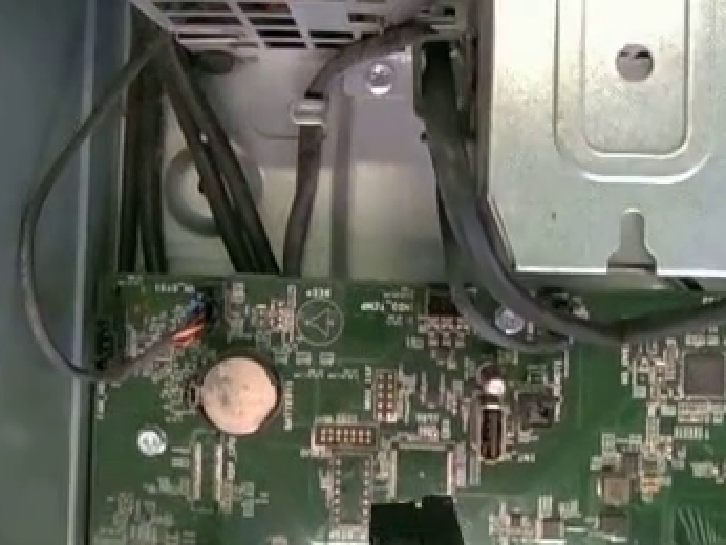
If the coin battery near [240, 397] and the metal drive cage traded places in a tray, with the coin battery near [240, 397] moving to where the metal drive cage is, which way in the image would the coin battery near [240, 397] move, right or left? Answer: Right.
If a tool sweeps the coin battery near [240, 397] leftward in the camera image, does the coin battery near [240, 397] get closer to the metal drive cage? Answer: No.
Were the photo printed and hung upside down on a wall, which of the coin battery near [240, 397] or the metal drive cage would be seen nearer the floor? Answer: The metal drive cage.
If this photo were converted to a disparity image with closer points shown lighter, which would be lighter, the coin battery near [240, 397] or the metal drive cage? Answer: The metal drive cage.
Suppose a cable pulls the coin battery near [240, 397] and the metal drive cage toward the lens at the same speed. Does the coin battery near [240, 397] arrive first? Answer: No.
